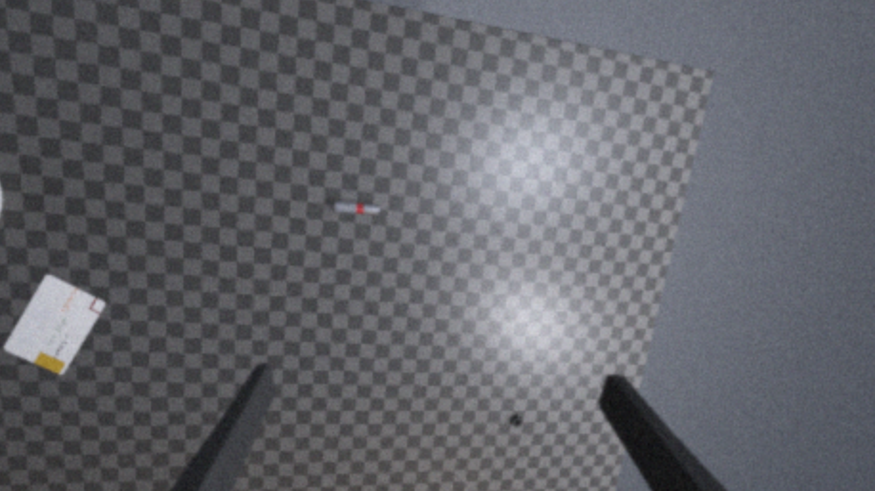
**how far till the fingertips are even with pixel (x=423, y=207)
Options: 30.2 cm | 18.7 cm**
30.2 cm

**Compute the distance along the gripper's forward axis from the finger tips to the card near (x=54, y=325).
Options: 20.7 cm | 59.2 cm | 100.1 cm | 35.0 cm**
20.7 cm

**If I want the fingers aimed exactly at pixel (x=239, y=151), how do I shift them without going forward?
Options: left by 16.7 cm / up by 2.8 cm | right by 16.7 cm / down by 2.8 cm | left by 16.7 cm / down by 2.8 cm | right by 16.7 cm / up by 2.8 cm**
left by 16.7 cm / up by 2.8 cm

**Which way should I jog the tool to line it up with the battery near (x=356, y=209), left or right?
Options: right | left**
left

**lateral delta fingertips to the card near (x=54, y=325)
Options: right by 34.3 cm | left by 34.3 cm**
left by 34.3 cm

**would 18 cm of forward travel leave the gripper short of pixel (x=239, y=151)
Options: Yes | No**
Yes

**What forward distance along the gripper's pointing direction separates the fingertips from the battery near (x=356, y=209)?
Options: 57.3 cm | 27.8 cm | 6.6 cm | 13.5 cm**
27.8 cm

**fingertips—pixel (x=35, y=213) distance?
Options: 20.4 cm | 41.6 cm | 84.6 cm**
41.6 cm

